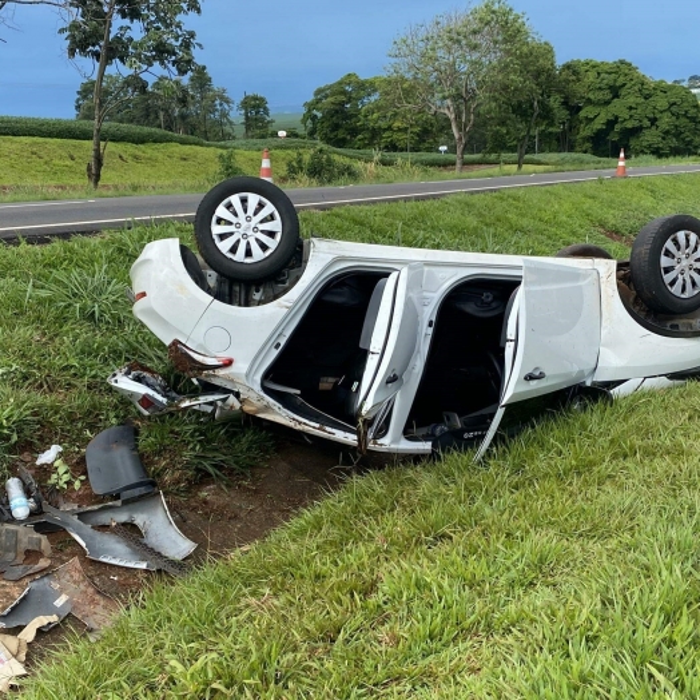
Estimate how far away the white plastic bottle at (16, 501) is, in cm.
344.6
